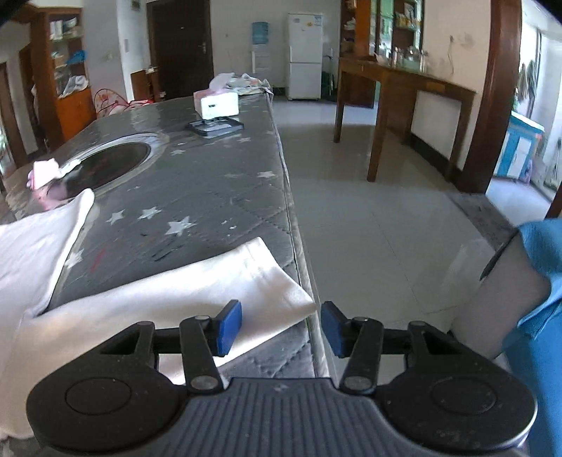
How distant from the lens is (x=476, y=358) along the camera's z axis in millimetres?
54

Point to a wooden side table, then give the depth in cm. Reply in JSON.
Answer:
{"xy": [404, 81], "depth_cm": 120.5}

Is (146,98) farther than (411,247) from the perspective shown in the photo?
Yes

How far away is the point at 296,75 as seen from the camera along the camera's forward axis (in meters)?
3.294

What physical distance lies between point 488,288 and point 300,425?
0.847m

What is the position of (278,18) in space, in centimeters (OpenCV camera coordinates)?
(-4.3, -346.5, 292.3)

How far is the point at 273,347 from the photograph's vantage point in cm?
15.5

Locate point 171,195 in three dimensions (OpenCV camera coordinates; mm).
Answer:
(-131, -56, 289)

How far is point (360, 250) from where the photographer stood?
119.7cm

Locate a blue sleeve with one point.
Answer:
(541, 246)

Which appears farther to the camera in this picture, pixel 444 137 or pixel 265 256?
pixel 444 137

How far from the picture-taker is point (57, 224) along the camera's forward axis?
248mm

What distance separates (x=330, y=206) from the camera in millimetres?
1463

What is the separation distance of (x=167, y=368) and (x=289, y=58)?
411.3cm

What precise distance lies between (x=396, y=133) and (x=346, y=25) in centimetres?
235.1

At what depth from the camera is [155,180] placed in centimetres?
32.2

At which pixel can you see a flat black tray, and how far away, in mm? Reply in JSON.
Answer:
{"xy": [216, 127], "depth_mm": 472}

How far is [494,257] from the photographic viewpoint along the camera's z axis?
0.596 m

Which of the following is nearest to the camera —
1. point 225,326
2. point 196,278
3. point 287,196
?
point 225,326

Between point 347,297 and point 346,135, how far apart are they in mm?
1923
